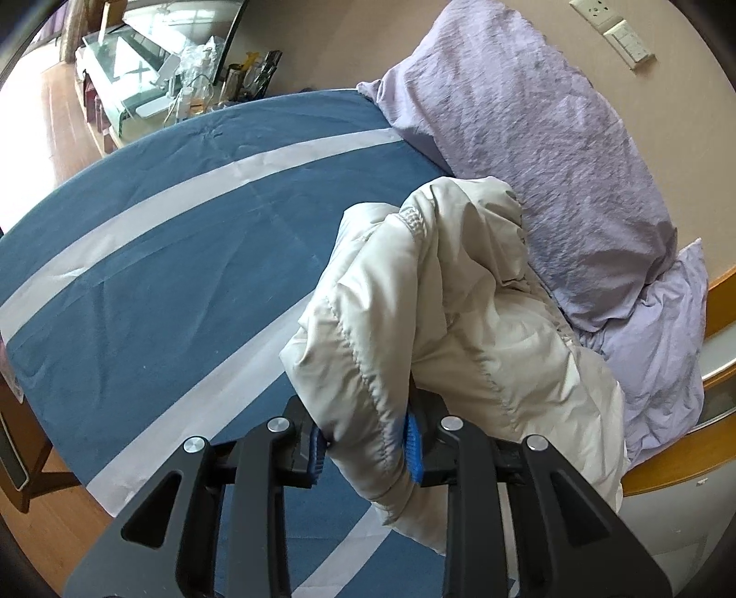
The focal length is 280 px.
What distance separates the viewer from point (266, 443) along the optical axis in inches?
2.66

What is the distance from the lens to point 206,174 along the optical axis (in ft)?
0.579

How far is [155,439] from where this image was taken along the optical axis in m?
0.099

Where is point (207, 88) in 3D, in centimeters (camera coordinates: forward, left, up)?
(43.8, 36.4, 48.0)

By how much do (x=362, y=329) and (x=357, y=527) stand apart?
0.459 ft

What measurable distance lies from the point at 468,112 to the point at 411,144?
0.316 feet

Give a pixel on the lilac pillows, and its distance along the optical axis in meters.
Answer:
(528,137), 0.299 meters

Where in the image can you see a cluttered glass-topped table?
(152, 83)

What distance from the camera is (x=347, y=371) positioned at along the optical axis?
83 millimetres

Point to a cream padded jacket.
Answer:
[460, 299]

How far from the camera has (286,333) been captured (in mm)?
163

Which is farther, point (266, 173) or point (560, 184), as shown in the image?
point (560, 184)

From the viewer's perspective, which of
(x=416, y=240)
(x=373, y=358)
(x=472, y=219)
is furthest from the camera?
(x=472, y=219)

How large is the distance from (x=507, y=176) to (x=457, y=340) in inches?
12.31

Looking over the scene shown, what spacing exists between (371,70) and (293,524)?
72.0 cm

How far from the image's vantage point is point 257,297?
0.537ft

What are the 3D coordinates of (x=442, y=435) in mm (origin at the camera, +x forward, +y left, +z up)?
(74, -22, -40)

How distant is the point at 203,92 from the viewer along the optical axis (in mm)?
433

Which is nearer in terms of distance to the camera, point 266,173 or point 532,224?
point 266,173

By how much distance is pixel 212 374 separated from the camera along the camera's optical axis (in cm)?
13.0
